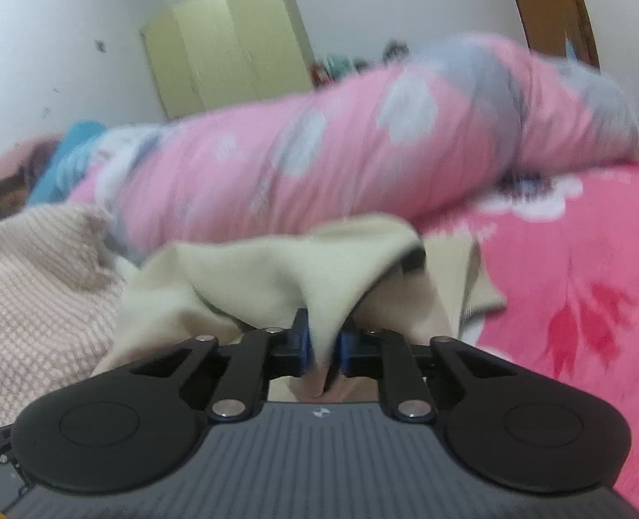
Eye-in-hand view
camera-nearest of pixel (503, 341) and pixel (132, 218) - Pixel (503, 341).
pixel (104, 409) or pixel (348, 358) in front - Pixel (104, 409).
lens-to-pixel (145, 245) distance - 395 millimeters.
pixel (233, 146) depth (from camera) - 399 millimeters.
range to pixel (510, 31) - 1535 millimeters.
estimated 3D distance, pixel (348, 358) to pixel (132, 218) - 421 millimeters.
